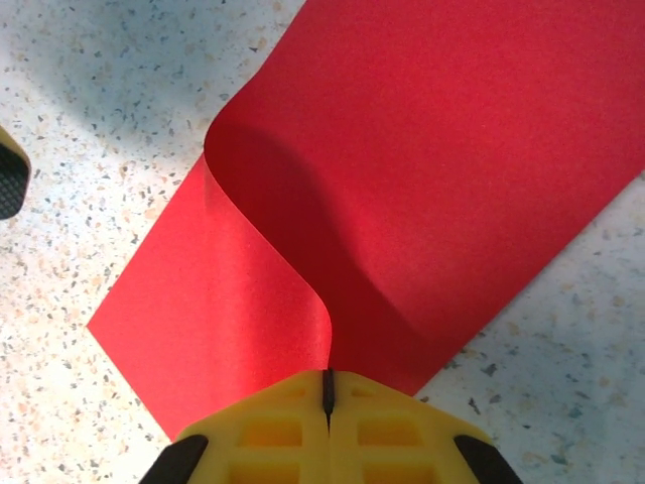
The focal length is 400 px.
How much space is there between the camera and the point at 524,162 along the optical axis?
94 mm

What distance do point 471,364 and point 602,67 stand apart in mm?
75

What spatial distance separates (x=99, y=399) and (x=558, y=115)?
0.562 feet

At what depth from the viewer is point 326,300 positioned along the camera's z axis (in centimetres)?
11.1

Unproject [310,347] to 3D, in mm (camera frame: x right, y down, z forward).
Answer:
(-4, 29, 111)

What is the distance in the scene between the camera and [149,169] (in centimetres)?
13.6

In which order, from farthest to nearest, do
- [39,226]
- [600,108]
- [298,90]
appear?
[39,226] → [298,90] → [600,108]

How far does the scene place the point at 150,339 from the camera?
136mm

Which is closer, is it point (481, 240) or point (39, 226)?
point (481, 240)

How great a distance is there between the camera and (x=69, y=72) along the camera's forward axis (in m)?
0.152

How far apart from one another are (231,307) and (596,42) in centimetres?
11.5

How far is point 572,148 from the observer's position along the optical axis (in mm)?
90

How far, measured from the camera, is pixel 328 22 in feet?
0.369

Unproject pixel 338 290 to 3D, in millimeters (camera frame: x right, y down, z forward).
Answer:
(4, 12, 109)

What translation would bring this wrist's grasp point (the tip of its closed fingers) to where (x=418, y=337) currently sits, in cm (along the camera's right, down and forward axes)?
(2.3, -1.1, 0.9)

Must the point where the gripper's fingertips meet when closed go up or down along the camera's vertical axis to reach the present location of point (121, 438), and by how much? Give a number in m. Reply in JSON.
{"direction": "down", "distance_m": 0.034}

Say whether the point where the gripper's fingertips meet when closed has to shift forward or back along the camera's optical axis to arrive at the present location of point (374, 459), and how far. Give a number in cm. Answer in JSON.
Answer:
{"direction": "back", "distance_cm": 3.6}

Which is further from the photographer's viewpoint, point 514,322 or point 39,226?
point 39,226

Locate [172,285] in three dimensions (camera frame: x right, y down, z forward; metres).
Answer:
(-0.051, 0.013, 0.132)

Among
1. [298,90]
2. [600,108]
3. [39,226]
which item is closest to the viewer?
[600,108]

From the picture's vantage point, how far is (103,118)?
14.5 cm

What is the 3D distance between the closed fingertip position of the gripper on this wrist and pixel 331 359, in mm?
17

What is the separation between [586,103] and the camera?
0.293 feet

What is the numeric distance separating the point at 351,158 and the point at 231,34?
0.193 ft

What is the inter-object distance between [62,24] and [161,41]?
0.052 m

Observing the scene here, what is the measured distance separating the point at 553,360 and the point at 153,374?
0.399ft

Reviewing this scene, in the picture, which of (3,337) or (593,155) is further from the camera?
(3,337)
